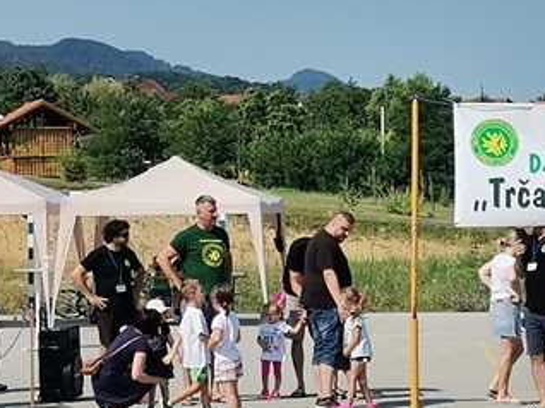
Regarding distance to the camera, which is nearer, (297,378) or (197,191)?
(297,378)

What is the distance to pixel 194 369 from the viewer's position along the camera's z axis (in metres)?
15.3

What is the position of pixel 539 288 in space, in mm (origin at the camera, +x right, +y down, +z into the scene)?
(2474, 789, 15398)

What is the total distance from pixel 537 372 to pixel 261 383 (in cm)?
495

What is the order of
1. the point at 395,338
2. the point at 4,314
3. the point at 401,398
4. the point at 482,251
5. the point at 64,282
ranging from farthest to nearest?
the point at 482,251, the point at 64,282, the point at 4,314, the point at 395,338, the point at 401,398

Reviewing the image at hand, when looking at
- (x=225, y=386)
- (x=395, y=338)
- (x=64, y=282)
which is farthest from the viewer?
(x=64, y=282)

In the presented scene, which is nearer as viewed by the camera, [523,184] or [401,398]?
[523,184]

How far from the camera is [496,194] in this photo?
49.0ft

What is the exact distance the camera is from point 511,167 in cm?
1494

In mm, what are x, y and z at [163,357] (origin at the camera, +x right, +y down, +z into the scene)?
(-1032, 1456, 15894)

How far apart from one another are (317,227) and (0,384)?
146 feet

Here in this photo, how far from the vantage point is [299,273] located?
16919mm

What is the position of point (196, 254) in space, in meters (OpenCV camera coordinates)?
(-0.75, 0.50, 16.47)

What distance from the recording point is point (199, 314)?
1506 cm

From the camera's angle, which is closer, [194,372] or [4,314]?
[194,372]

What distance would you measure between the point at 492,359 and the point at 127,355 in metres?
8.29

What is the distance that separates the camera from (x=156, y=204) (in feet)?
98.6

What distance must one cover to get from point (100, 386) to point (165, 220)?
46.8 metres

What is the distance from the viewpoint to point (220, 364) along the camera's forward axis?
47.2 feet

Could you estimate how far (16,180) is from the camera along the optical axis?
30.7m

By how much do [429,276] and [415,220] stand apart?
2897cm

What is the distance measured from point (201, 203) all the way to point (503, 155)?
317 cm

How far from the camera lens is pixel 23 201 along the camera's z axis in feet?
98.0
